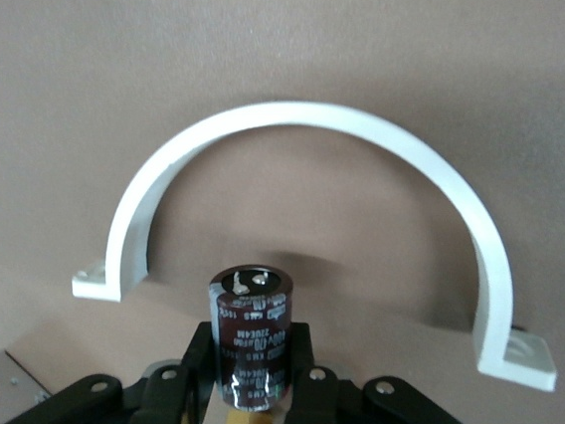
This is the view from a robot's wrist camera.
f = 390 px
Operator: What's the depth of the point at (x=156, y=45) in this frame? No need to be exact.
Robot: 15 centimeters
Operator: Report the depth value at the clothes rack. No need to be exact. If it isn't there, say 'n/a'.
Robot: n/a
Operator: How far back from the lens is the point at (x=14, y=18)? No need to be exact.
Robot: 16 centimeters
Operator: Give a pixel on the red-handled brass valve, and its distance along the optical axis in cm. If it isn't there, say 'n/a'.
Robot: n/a
Operator: How far is the electrolytic capacitor from where the picture was taken? No need to be exact. If it isn't there, say 'n/a'.
Robot: 13 centimeters
